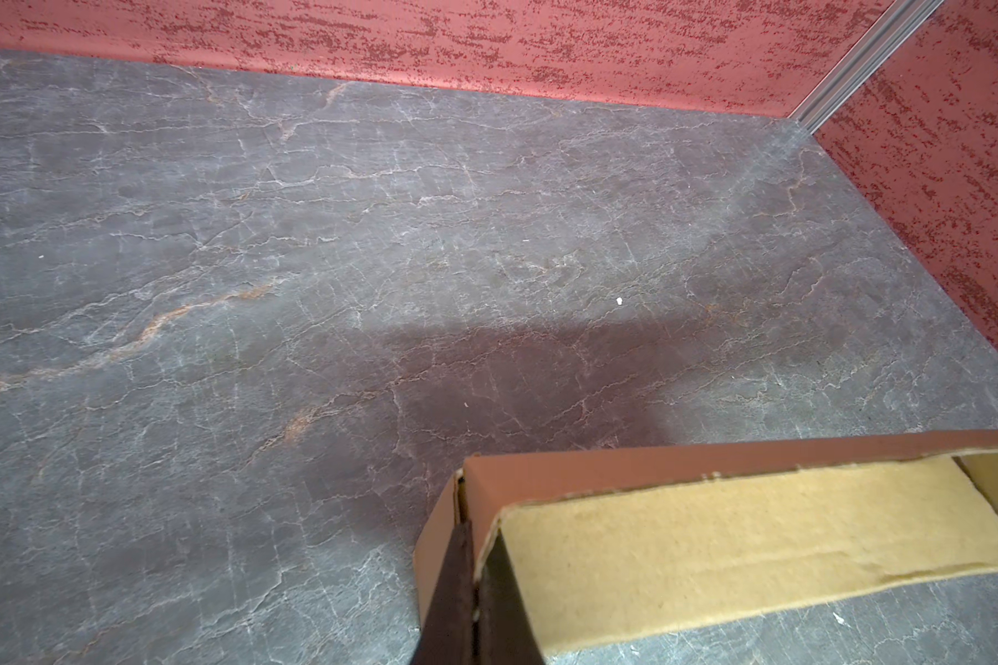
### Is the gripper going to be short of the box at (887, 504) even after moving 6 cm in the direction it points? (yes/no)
no

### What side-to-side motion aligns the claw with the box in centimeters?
right: 13.8 cm

